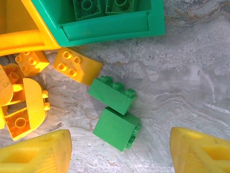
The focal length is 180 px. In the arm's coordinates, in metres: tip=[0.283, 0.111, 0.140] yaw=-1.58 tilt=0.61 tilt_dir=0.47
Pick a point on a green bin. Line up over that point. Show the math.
Green bin: at (109, 31)
Where the gripper would land: (153, 107)
Offset right in the image ≈ -0.037 m
Offset up in the image ≈ 0.083 m
Image right, in the arm's axes = (cos(yaw), sin(yaw)) = (cos(-1.58), sin(-1.58)) = (-0.009, -1.000)
Image up, in the arm's axes = (-sin(yaw), cos(yaw)) = (1.000, -0.009)
Move = offset right · image right + offset up · image up = -0.037 · (-0.009, -1.000) + 0.083 · (1.000, -0.009) = (0.083, 0.036) m
New position = tip + move = (0.283, 0.111) + (0.083, 0.036) = (0.366, 0.147) m
Distance to move = √(0.083² + 0.036²) = 0.090 m
Already lined up (within 0.02 m)? 0.090 ≥ 0.02, so no
